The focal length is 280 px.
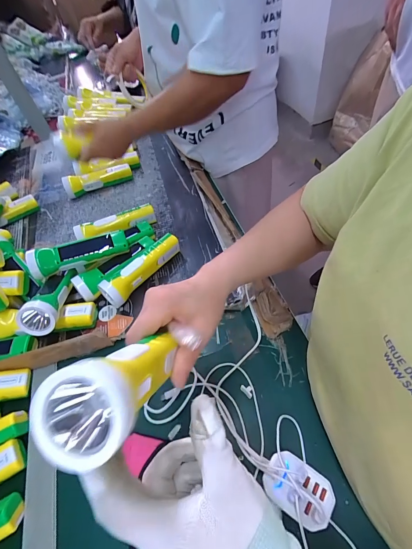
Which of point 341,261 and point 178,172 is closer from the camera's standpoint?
point 341,261

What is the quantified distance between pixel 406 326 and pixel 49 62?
1.905 metres

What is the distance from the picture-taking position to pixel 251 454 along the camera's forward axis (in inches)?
13.54

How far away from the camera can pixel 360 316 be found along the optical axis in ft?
0.820

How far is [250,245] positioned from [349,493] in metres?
0.315

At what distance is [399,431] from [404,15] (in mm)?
739

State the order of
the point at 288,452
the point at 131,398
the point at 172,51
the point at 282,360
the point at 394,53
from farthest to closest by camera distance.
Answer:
the point at 394,53
the point at 172,51
the point at 282,360
the point at 288,452
the point at 131,398

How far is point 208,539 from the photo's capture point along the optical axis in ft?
0.546

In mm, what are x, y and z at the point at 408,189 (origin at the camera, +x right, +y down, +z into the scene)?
(158, -66, 222)

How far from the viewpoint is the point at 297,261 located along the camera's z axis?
0.398m

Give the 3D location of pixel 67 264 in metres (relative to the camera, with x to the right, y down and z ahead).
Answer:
(-0.242, -0.018, 0.495)

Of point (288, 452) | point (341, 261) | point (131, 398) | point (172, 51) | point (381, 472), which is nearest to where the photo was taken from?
point (131, 398)

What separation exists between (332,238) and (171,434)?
13.39 inches

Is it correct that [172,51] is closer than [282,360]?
No

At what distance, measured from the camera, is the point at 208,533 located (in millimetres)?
167

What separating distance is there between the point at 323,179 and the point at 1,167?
0.936 meters

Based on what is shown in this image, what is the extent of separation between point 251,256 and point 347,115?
74.95 inches

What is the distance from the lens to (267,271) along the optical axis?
376mm

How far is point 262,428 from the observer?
37.1 centimetres

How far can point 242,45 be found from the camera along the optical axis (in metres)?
0.481

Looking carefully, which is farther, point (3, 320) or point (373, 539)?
point (3, 320)

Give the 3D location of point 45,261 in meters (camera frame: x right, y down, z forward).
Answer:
(-0.275, -0.021, 0.486)

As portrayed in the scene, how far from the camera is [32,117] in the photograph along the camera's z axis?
875mm
